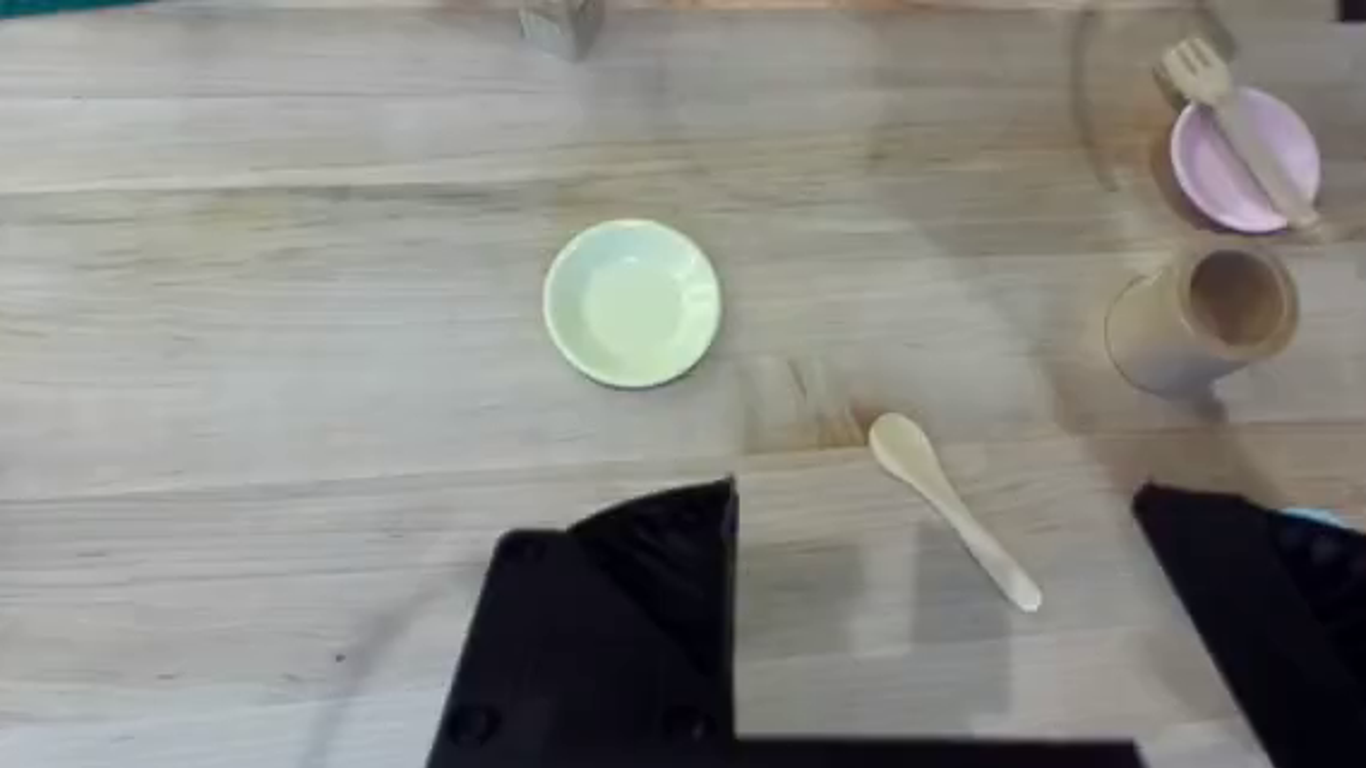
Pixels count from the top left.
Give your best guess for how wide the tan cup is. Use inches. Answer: 2.1
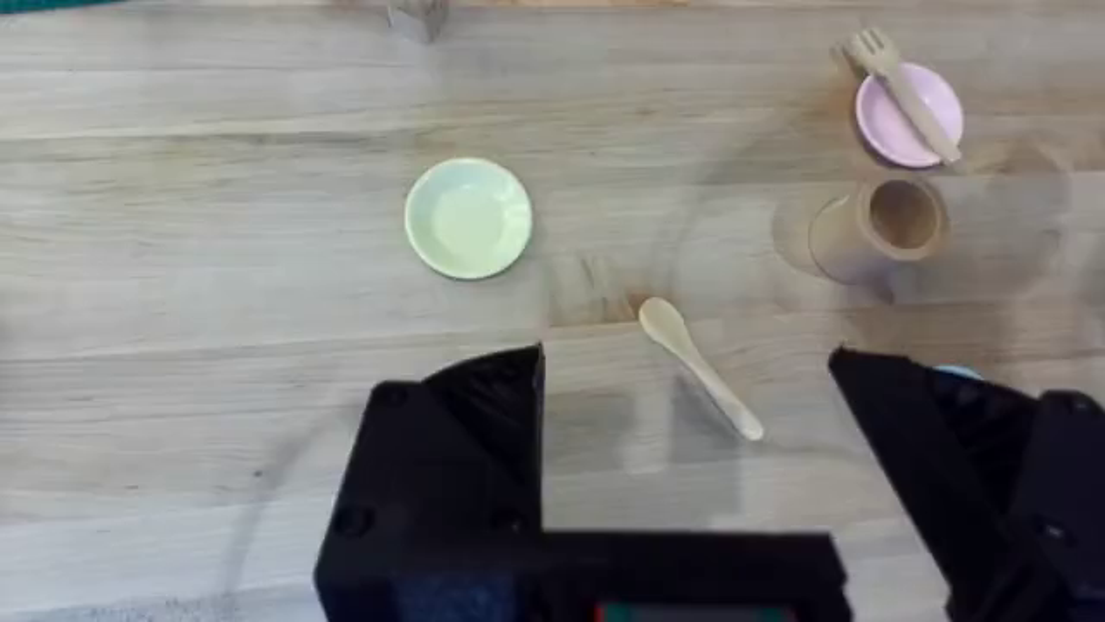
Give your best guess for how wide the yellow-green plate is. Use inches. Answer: 3.2
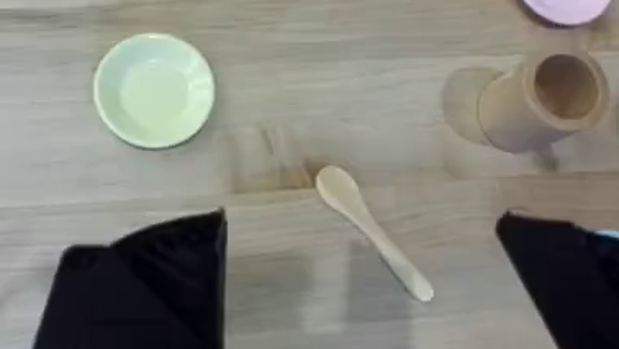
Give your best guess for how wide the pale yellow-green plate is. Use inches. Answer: 3.2
